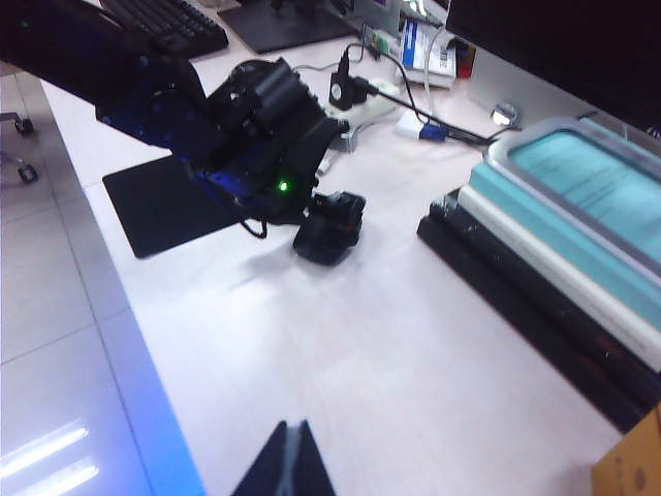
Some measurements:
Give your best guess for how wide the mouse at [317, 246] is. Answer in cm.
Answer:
6.2 centimeters
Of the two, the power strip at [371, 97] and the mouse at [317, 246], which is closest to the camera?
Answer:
the mouse
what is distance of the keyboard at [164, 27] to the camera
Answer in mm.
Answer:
897 millimeters
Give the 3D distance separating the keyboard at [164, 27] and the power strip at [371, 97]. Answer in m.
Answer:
0.457 meters
